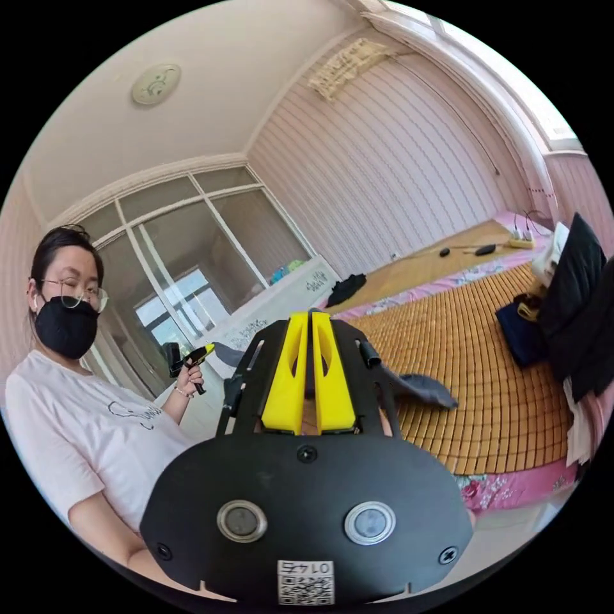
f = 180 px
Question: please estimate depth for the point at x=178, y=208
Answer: 1.4 m

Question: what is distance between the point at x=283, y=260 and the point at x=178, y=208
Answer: 1.4 m

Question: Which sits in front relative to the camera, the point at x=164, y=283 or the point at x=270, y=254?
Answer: The point at x=164, y=283

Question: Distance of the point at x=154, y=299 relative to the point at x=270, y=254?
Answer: 1.4 m

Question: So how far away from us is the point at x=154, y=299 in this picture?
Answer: 1.2 m

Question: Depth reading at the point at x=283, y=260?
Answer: 2.3 m

